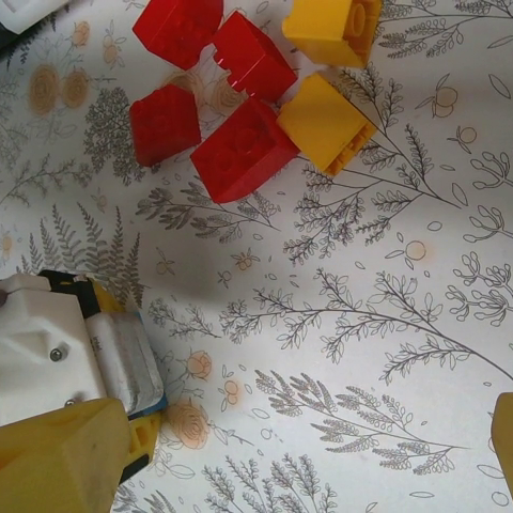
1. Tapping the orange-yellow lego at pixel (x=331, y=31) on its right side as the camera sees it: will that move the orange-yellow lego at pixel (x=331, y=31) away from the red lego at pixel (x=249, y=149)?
no
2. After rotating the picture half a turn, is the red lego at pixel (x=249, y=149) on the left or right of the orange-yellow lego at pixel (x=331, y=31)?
right
